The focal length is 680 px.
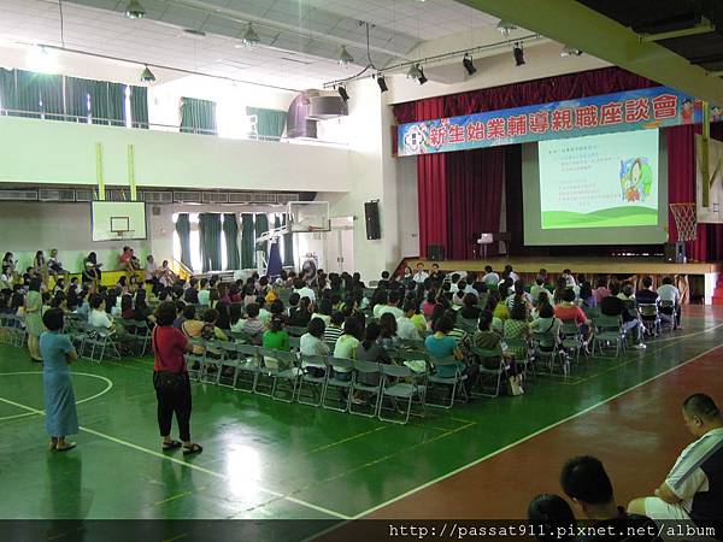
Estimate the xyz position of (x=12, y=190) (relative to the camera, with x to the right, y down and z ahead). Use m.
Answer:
(-8.28, -1.90, 16.06)

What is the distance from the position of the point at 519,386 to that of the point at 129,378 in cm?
542

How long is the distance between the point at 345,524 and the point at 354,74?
57.1 feet

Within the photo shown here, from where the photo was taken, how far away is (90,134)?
1550 centimetres

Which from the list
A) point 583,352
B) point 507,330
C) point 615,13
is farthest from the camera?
point 583,352

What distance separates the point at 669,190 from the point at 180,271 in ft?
44.1

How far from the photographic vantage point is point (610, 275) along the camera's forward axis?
55.8 feet

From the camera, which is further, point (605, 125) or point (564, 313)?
point (605, 125)

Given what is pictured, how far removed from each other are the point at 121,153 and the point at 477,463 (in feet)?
42.8

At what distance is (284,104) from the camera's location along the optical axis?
21938mm

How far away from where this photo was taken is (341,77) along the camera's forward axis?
20562mm

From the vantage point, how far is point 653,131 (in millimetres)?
16953

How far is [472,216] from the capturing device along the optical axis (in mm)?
21453

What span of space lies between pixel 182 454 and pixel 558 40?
479 cm

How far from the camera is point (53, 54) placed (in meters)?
16.9

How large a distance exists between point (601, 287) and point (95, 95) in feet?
43.3

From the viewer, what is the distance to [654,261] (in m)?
16.8

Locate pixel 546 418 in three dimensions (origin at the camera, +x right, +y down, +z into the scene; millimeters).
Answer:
(1925, 1536, 7039)

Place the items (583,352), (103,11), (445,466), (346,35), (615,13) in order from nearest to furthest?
(615,13) < (445,466) < (583,352) < (103,11) < (346,35)

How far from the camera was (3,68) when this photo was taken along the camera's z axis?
15.9 metres

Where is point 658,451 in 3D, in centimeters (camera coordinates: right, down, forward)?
(258, 157, 589)

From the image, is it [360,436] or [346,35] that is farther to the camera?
[346,35]

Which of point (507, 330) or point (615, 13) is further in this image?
point (507, 330)
